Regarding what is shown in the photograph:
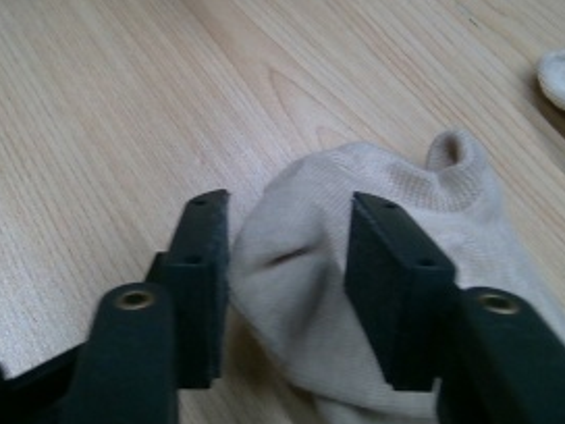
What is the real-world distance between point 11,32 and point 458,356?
0.581ft

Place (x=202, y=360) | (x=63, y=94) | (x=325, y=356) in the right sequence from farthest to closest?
(x=63, y=94) → (x=325, y=356) → (x=202, y=360)

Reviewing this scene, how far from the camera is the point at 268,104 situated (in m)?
0.163

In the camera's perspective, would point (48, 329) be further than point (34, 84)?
No

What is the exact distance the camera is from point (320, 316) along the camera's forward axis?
3.98 inches

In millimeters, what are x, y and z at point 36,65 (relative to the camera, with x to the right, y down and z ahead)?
(-87, -52, 153)

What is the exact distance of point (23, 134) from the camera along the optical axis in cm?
13.9

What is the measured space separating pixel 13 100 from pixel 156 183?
0.190 feet

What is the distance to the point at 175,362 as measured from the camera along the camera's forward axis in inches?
2.31

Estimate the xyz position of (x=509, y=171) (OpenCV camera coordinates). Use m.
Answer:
(0.083, -0.015, 0.171)

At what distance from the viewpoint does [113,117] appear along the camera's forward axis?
0.148m

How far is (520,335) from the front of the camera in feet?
0.207

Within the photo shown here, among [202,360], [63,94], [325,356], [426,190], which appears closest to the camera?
[202,360]

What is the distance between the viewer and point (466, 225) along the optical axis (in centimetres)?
12.0

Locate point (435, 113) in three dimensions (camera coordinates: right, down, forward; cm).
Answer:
(5.9, -3.8, 17.9)

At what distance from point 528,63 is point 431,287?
17.7 cm

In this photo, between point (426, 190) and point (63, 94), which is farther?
point (63, 94)

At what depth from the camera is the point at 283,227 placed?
0.111 meters

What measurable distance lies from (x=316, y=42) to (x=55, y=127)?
10.7 centimetres

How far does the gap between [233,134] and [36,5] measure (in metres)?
0.095

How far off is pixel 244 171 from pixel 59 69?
76mm

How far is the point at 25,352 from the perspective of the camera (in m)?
0.108

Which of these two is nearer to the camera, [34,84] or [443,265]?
[443,265]
